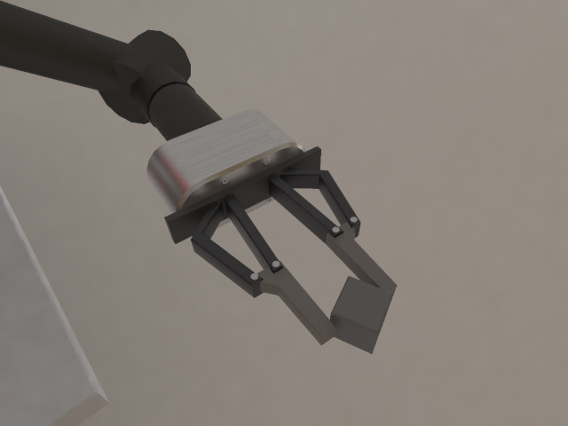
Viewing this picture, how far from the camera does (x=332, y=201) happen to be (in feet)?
0.92

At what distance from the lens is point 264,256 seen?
241 millimetres

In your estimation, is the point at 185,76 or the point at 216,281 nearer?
the point at 185,76

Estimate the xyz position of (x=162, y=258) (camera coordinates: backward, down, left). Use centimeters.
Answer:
(-128.8, 14.8, 39.3)

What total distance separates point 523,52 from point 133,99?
7.969 ft

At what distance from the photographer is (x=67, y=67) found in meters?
0.35

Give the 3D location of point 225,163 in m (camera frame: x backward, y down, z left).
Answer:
(-0.273, -0.034, 0.040)

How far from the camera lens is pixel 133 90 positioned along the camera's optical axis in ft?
1.22

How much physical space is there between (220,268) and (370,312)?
9.5 cm

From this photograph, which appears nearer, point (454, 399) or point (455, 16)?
point (454, 399)

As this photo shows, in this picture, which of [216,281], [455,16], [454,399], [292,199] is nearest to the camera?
[292,199]

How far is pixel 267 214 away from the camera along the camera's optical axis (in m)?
1.41

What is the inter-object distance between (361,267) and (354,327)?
4.1cm

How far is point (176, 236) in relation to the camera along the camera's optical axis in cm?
27.0

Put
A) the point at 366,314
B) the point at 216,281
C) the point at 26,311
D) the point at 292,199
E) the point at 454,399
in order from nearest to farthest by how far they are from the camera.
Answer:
the point at 366,314, the point at 292,199, the point at 26,311, the point at 454,399, the point at 216,281

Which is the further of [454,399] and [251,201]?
[454,399]

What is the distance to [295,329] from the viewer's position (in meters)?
1.11

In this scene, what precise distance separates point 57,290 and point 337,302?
125.1 centimetres

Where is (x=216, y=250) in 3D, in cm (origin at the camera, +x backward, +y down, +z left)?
(-24.6, 2.3, 4.2)

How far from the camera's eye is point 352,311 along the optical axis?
0.21 meters

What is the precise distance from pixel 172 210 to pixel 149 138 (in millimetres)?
1581

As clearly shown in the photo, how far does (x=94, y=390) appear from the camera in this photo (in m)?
0.35

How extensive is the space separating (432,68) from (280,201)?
209.0cm
